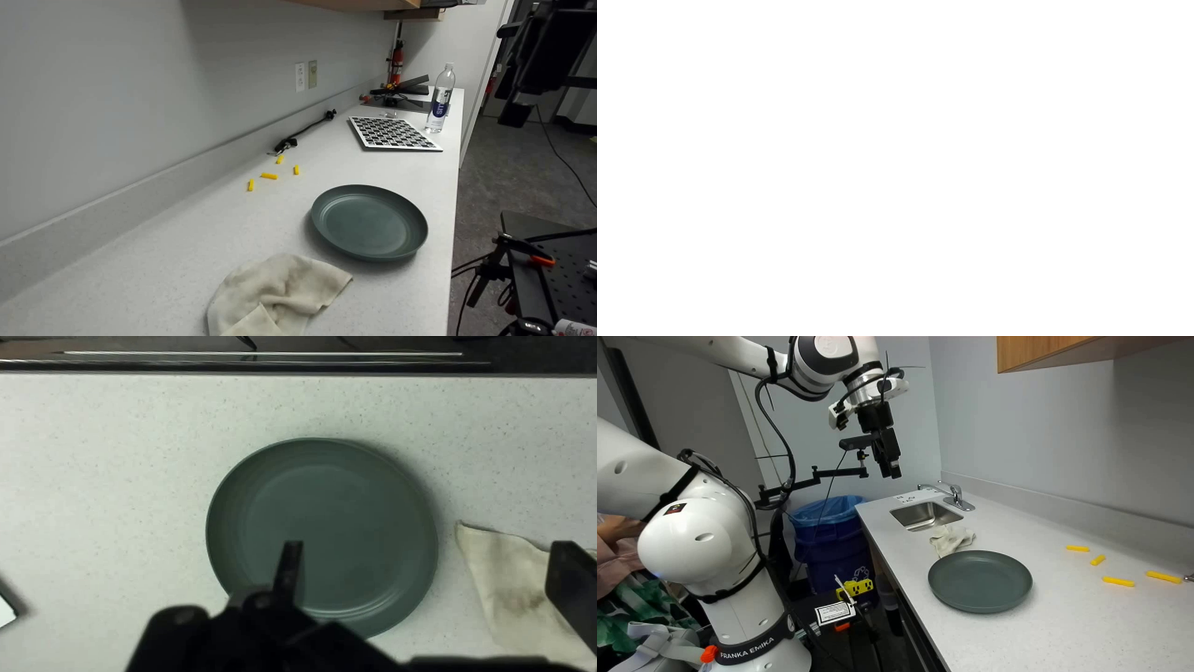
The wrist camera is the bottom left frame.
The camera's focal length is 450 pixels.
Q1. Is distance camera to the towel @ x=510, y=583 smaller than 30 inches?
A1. yes

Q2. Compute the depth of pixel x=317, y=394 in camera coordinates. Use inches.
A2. roughly 17.8 inches

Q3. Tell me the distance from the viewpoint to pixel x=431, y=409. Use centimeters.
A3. roughly 43.2 centimeters

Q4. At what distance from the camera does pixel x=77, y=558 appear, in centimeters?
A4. roughly 61.2 centimeters

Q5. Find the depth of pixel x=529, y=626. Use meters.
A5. roughly 0.512 meters

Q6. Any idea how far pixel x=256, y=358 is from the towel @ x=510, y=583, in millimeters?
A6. roughly 390 millimeters

